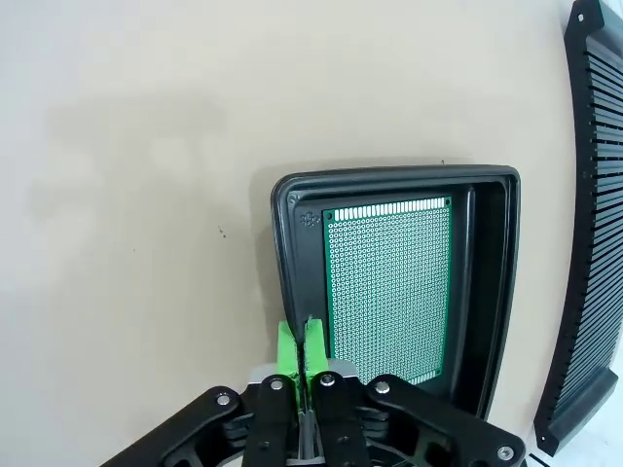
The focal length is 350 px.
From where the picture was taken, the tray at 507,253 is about 176 millimetres away.
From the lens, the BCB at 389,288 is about 178 millimetres away.
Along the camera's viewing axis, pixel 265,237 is 154 millimetres out.
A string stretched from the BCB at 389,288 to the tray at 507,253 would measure 72 millimetres.
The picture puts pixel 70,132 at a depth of 115 millimetres.
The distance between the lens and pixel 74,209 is 121 millimetres.
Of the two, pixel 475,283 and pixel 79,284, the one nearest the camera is pixel 79,284.
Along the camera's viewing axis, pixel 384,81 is 161 millimetres out.
